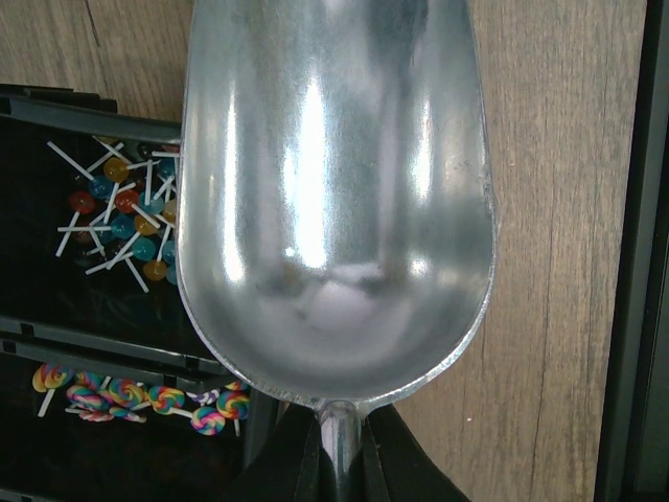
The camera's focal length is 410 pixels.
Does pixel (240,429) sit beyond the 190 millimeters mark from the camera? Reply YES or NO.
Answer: YES
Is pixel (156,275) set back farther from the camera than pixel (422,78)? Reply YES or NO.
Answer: YES
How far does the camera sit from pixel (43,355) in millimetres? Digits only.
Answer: 214
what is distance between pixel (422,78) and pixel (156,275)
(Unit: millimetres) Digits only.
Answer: 231
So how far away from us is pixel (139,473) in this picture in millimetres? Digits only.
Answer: 277
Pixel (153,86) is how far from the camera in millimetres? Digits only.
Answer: 243
